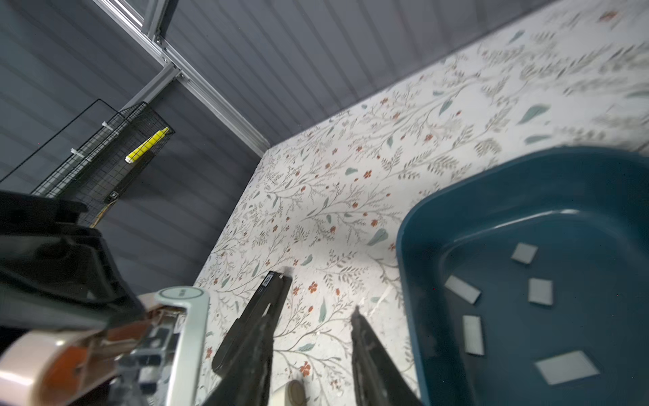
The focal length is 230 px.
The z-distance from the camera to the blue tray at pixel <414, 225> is 9 inches.
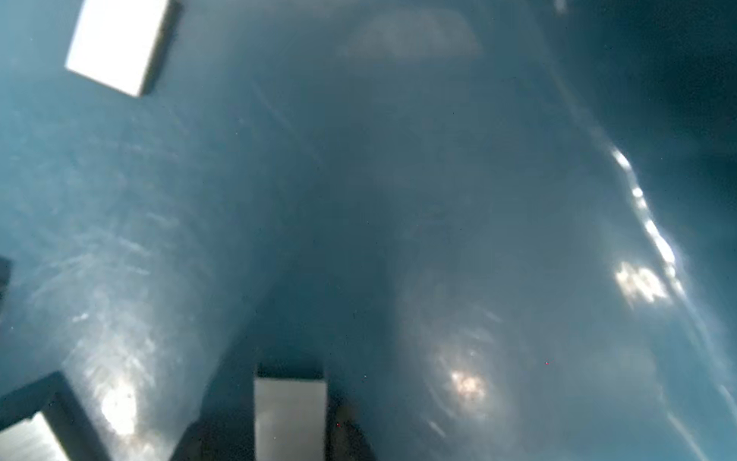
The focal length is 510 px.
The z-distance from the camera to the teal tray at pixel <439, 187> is 4 inches.
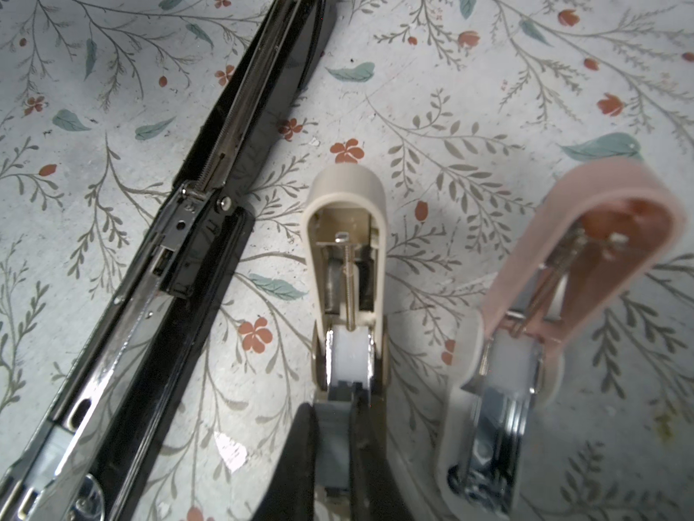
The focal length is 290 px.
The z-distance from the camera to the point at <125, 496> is 4 inches.
